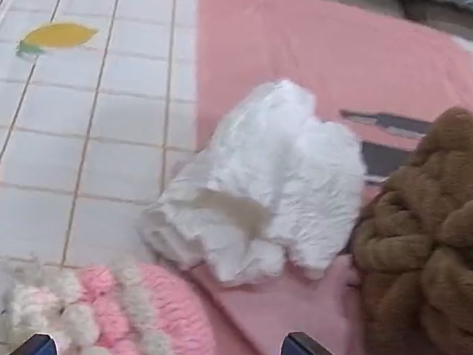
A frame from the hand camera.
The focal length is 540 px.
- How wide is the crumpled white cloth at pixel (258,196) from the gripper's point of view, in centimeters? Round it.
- Approx. 9 centimeters
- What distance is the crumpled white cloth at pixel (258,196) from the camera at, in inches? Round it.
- Approx. 10 inches
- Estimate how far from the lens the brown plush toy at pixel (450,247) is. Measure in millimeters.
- Approx. 222 millimeters
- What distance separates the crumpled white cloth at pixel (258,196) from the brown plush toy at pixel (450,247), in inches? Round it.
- Approx. 4 inches
